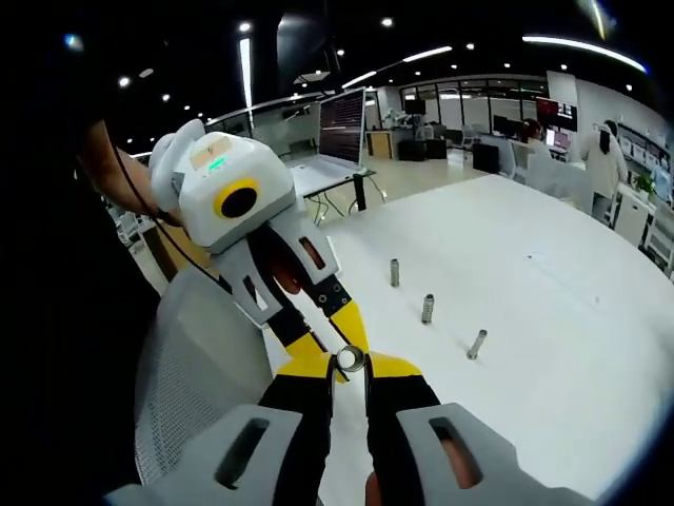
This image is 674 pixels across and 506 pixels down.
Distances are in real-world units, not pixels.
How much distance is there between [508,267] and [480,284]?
0.097m

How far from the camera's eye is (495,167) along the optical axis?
133.55 inches

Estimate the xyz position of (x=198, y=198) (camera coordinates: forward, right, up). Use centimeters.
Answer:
(9.2, -7.4, 3.0)

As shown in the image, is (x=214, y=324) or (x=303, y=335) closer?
(x=303, y=335)

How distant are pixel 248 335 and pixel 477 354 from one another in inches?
14.99

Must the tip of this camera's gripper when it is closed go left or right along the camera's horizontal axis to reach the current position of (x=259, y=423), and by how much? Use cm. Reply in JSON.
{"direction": "left", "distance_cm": 3.0}

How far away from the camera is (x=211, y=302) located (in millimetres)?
327

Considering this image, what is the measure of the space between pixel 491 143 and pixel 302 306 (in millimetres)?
4829

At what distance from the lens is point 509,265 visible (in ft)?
1.295

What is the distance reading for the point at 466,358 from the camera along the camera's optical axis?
0.260m

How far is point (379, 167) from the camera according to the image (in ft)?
14.689

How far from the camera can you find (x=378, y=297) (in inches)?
15.61

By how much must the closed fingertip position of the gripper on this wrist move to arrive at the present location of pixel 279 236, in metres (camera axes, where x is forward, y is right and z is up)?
(0.028, -0.051, 0.077)

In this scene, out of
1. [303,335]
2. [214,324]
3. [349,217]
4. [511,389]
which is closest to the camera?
[303,335]

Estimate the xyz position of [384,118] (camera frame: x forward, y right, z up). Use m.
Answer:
(4.741, 0.986, 3.482)

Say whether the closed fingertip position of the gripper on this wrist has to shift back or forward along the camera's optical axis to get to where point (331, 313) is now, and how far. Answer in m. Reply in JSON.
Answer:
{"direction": "forward", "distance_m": 0.020}

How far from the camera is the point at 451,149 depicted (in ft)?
14.946

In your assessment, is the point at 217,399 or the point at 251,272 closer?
the point at 251,272

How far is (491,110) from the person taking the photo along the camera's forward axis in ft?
11.812

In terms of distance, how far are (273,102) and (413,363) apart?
6.471 m

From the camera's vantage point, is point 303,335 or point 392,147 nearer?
point 303,335

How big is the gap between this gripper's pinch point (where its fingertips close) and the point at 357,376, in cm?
18.2

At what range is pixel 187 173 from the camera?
9.2 cm

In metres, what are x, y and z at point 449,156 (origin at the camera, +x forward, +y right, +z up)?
(4.524, 2.473, 2.419)

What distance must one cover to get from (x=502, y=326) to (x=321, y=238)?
326 mm

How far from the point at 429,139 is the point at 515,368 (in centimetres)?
527.5

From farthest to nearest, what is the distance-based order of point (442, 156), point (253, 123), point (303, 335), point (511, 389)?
point (253, 123) → point (442, 156) → point (511, 389) → point (303, 335)
